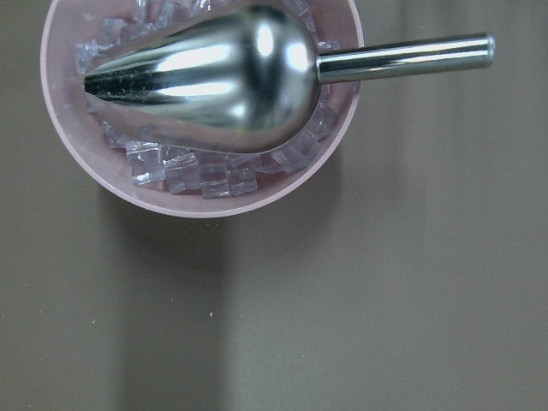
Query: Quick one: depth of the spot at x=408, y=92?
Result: 34.4 centimetres
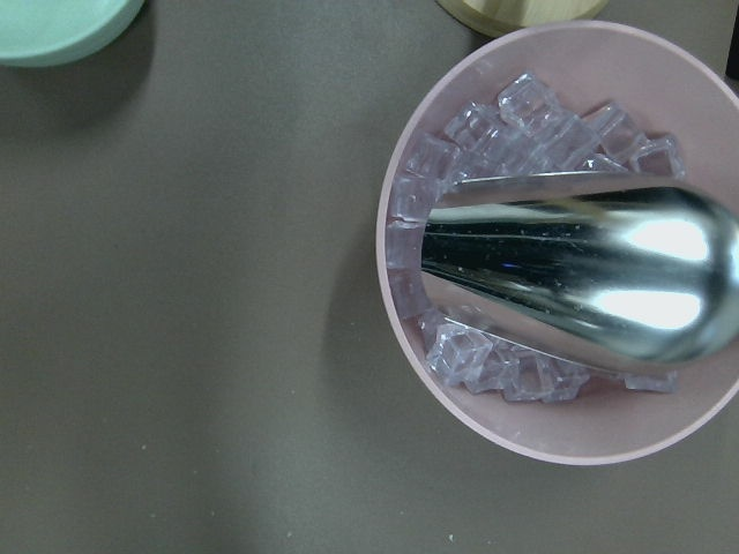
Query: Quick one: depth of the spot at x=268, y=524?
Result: 31.3 centimetres
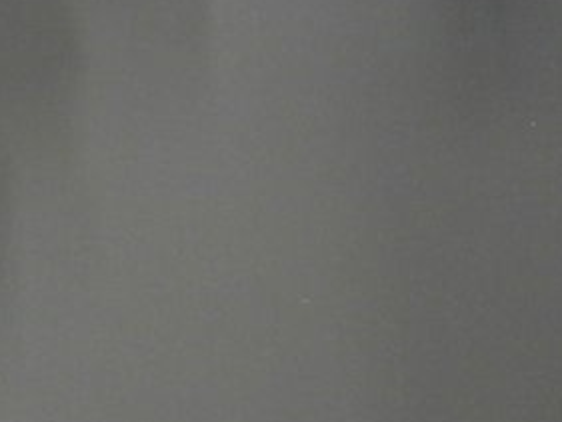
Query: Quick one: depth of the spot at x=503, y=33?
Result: 39.2 centimetres
